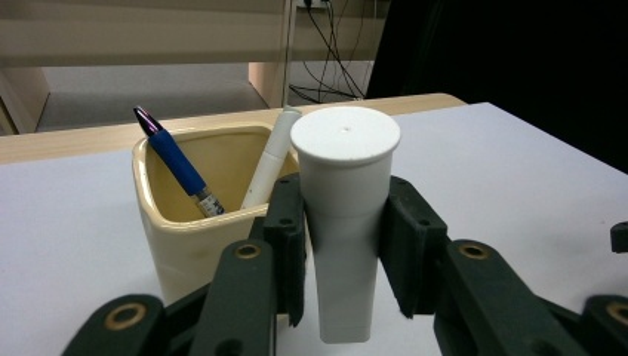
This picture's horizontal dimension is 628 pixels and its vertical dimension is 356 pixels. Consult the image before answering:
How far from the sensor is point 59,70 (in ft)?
6.669

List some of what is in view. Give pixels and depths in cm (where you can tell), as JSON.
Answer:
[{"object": "white pen", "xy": [271, 159], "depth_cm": 17.7}, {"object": "cream pen cup", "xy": [184, 223]}, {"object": "blue pen", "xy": [176, 163], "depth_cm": 17.5}, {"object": "round cap", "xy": [344, 215], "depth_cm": 8.6}]

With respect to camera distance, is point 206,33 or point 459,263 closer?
point 459,263

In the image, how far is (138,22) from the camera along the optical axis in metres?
1.352

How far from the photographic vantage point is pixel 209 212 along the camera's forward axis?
0.188 meters

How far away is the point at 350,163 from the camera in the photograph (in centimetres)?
7.5

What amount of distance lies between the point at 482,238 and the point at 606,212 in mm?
195

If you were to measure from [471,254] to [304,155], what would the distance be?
0.044m

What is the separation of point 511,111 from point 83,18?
166.8cm

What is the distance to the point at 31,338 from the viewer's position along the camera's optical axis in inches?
7.55

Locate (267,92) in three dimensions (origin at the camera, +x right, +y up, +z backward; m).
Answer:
(-0.282, 0.522, -1.961)

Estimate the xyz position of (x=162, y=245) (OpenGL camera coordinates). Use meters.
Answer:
(-0.064, -0.028, -0.135)

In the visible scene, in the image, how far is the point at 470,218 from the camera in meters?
0.337

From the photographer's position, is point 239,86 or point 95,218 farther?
point 239,86

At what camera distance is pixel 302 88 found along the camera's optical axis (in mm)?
2210

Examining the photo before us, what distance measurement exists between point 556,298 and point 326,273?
0.269 metres

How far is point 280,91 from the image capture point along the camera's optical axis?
1803 mm

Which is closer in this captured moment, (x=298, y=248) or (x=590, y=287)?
(x=298, y=248)
